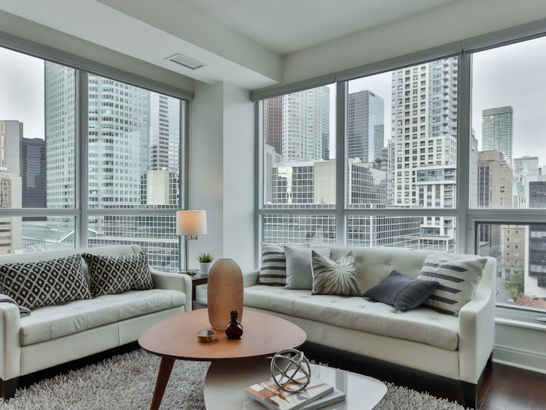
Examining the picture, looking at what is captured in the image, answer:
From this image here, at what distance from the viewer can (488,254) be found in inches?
134

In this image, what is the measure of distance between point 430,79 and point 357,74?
0.69 metres

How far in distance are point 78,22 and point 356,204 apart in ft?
9.86

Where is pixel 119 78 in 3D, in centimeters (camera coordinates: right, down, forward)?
(-156, -128, 393)

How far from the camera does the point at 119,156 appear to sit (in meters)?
4.05

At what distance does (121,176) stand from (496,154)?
3472mm

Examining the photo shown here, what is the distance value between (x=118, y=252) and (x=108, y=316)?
38.2 inches

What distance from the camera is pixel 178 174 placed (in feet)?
15.5

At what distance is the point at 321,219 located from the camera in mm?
4414

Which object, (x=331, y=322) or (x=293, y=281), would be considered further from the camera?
(x=293, y=281)

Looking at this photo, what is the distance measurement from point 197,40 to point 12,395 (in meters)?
3.04

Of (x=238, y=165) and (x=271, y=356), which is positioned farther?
(x=238, y=165)

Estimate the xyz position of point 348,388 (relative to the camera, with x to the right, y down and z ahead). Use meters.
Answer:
(0.36, 0.88, 1.93)

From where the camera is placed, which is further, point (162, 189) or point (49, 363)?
point (162, 189)

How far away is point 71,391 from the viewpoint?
2.36 meters

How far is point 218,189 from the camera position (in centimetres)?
450

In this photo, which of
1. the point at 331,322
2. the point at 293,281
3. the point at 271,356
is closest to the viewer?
the point at 271,356

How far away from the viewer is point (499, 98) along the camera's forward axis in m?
3.41

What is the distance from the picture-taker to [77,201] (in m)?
3.67

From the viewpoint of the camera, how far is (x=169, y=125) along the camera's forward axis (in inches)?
182

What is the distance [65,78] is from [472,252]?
393 cm

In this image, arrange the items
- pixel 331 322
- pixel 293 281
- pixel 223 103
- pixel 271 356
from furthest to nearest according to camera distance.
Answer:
pixel 223 103 → pixel 293 281 → pixel 331 322 → pixel 271 356

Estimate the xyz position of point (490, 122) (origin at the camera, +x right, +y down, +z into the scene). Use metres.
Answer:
(1.78, -0.68, 3.44)
